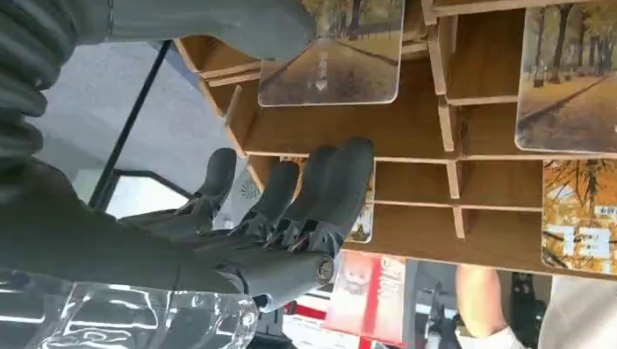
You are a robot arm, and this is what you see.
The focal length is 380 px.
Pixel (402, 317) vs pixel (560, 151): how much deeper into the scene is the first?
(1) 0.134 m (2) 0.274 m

2

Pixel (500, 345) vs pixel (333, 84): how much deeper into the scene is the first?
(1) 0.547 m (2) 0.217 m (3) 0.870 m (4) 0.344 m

1

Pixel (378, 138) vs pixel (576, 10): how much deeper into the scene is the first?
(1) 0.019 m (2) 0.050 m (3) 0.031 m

2

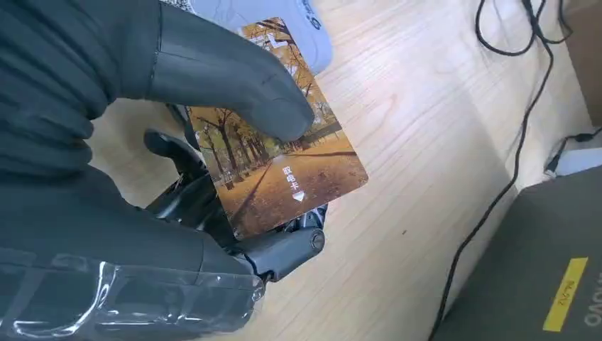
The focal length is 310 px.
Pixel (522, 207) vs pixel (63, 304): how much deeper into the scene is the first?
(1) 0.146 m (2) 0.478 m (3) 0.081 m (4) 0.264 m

4

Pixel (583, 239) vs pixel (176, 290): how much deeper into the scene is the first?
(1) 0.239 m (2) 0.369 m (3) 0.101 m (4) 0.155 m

4

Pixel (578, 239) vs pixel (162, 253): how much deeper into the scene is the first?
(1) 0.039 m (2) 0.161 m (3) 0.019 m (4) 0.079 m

2

